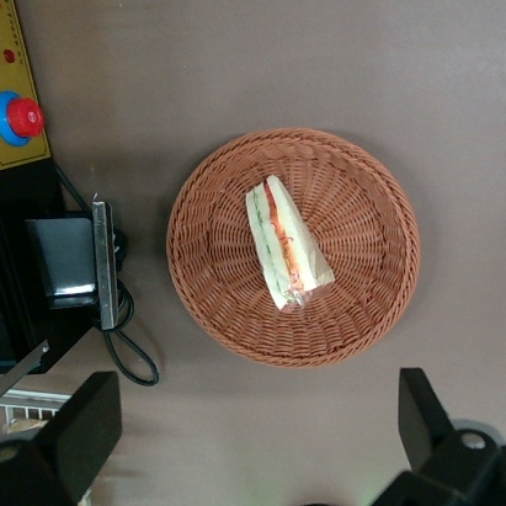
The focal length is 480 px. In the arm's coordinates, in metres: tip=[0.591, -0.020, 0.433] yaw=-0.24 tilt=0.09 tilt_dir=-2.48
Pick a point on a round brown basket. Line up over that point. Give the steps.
Round brown basket: at (352, 204)
Going straight down, the gripper lands at: (329, 179)
Error right in the image ≈ 0.027 m
Error up in the image ≈ -0.032 m
Image right, in the arm's axes = (cos(yaw), sin(yaw)) = (cos(-0.24), sin(-0.24)) = (0.971, -0.238)
Image up, in the arm's axes = (-sin(yaw), cos(yaw)) = (0.238, 0.971)
Move = error right × image right + error up × image up = 0.027 × (0.971, -0.238) + (-0.032) × (0.238, 0.971) = (0.019, -0.037) m
Target = tip + move = (0.591, -0.020) + (0.019, -0.037) = (0.610, -0.057) m
Length of the move = √(0.019² + (-0.037)²) = 0.042 m
Lined up to begin with (within 0.02 m)? 0.042 ≥ 0.02, so no
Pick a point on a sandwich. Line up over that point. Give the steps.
Sandwich: at (296, 269)
Going straight down, the gripper lands at: (329, 179)
Error right in the image ≈ -0.031 m
Error up in the image ≈ -0.078 m
Image right, in the arm's axes = (cos(yaw), sin(yaw)) = (cos(-0.24), sin(-0.24)) = (0.971, -0.238)
Image up, in the arm's axes = (-sin(yaw), cos(yaw)) = (0.238, 0.971)
Move = error right × image right + error up × image up = -0.031 × (0.971, -0.238) + (-0.078) × (0.238, 0.971) = (-0.049, -0.068) m
Target = tip + move = (0.591, -0.020) + (-0.049, -0.068) = (0.542, -0.088) m
Length of the move = √((-0.049)² + (-0.068)²) = 0.084 m
Lined up to begin with (within 0.02 m)? 0.084 ≥ 0.02, so no
